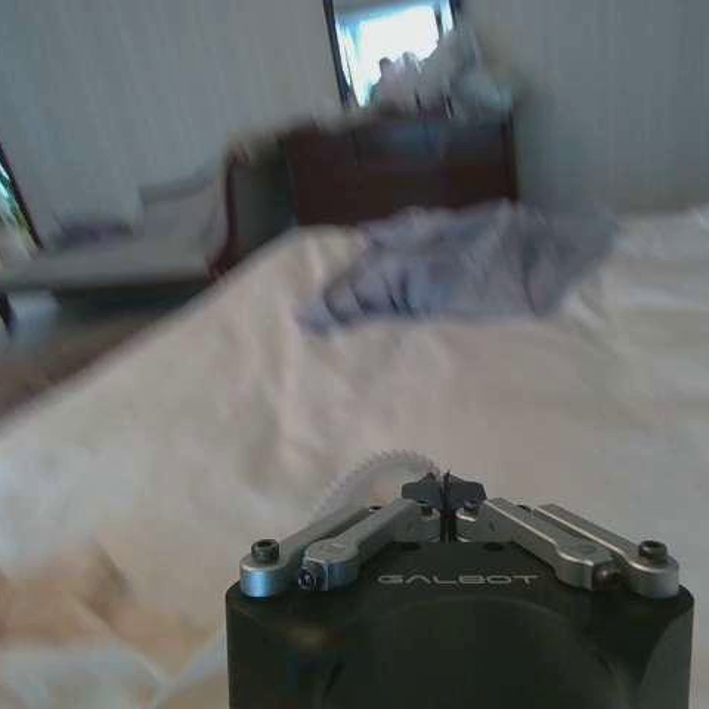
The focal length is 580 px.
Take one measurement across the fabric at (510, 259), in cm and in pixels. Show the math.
Physical span ≈ 50.9 cm
Edge pixels: (342, 272), (606, 252)
Span in the image = √((606 - 342)² + (272 - 252)²) = 265 px
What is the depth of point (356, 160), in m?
2.864
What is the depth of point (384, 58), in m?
2.899
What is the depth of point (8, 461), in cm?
65.3
